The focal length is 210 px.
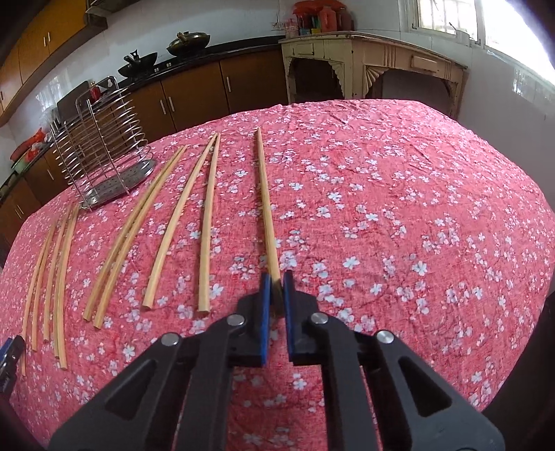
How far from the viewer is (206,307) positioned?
0.379 ft

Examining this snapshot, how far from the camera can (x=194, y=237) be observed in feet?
0.529

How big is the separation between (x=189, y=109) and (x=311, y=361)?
1.415 meters

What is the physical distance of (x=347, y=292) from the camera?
0.119 metres

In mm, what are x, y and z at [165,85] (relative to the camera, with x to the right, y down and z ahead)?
(-666, -839, 939)

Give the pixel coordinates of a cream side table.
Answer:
(375, 52)

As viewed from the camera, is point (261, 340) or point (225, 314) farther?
point (225, 314)

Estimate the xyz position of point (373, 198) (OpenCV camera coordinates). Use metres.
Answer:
(0.083, -0.024, 0.170)

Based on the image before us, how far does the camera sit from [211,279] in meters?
0.135

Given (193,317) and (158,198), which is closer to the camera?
(193,317)

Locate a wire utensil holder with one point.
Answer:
(117, 180)

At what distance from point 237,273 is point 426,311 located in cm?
12.6

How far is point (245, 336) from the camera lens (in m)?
0.074

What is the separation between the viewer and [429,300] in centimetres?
10.5

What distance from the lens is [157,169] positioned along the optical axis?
25.1 centimetres

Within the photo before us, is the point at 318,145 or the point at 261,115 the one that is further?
the point at 261,115

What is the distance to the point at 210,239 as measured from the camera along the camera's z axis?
0.506 feet

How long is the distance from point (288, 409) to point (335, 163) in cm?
21.3

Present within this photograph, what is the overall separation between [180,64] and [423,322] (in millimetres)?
1522
